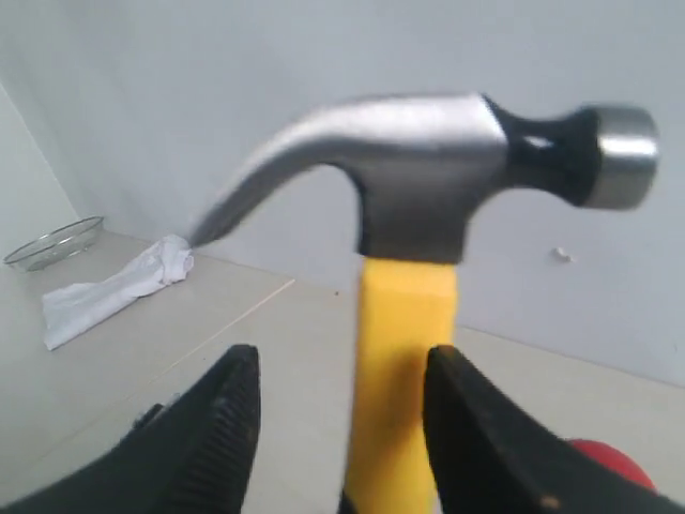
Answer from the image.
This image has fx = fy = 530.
the point at (x=428, y=114) further than 7 cm from cam
Reply YES or NO.
YES
the point at (x=125, y=183) further than 81 cm from cam
Reply YES or NO.
YES
the point at (x=471, y=77) further than 100 cm from cam
Reply YES or NO.
NO
the point at (x=75, y=239) further than 87 cm from cam
Reply YES or NO.
YES
the point at (x=297, y=23) further than 100 cm from cam
Reply YES or NO.
NO
the point at (x=419, y=410) further than 5 cm from cam
Reply YES or NO.
YES
If I'm looking through this camera, how far away is the point at (x=400, y=390)? Reply in plain English.
The range from the camera to the point at (x=400, y=390) is 13.9 cm.
In three-dimensional space, how far apart are the point at (x=297, y=23) and the point at (x=400, y=390)? Reply in plain English.
The distance of the point at (x=297, y=23) from the point at (x=400, y=390) is about 57.3 cm.
